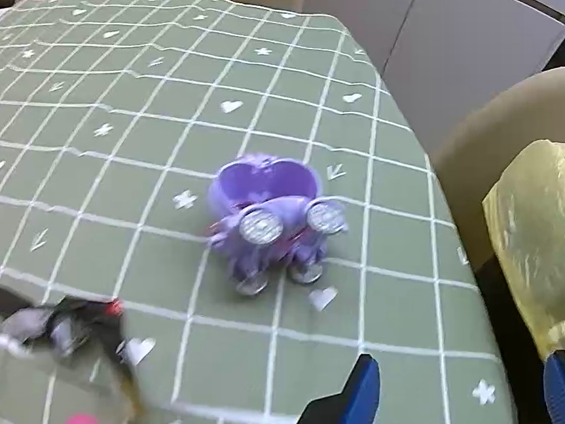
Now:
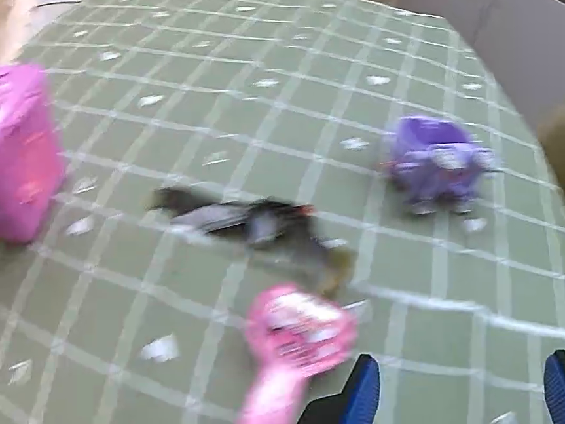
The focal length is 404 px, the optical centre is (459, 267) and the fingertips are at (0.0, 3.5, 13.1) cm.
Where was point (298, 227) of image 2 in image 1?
[98, 333]
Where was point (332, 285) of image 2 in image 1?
[133, 409]
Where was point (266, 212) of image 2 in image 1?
[66, 317]
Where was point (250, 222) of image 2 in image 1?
[52, 331]
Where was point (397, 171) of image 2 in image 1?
[211, 244]
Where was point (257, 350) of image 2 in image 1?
out of view
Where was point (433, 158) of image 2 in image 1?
[244, 227]
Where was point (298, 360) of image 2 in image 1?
out of view
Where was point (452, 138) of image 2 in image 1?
[291, 184]
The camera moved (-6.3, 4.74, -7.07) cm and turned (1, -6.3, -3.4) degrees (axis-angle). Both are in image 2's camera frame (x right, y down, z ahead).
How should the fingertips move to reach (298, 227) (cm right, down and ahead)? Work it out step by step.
Match in image 1: (98, 333)
Lens distortion: too large to triangulate
Depth by eye ≈ 22.4 cm
Right of the camera ≈ -9.5 cm
Down from the camera ≈ -2.4 cm
Offset = (right, down, depth) - fingertips = (-9.5, -2.4, 22.4) - (0.0, 3.5, 13.1) = (-9.5, -5.9, 9.3) cm
Is that point where the fingertips would close? no
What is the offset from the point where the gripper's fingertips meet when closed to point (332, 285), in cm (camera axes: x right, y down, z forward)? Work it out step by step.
Match in image 1: (133, 409)
Lens distortion: too large to triangulate
Depth by eye ≈ 21.5 cm
Right of the camera ≈ -7.0 cm
Down from the camera ≈ 1.0 cm
Offset = (right, down, depth) - fingertips = (-7.0, 1.0, 21.5) - (0.0, 3.5, 13.1) = (-7.0, -2.5, 8.4) cm
Is that point where the fingertips would close? no
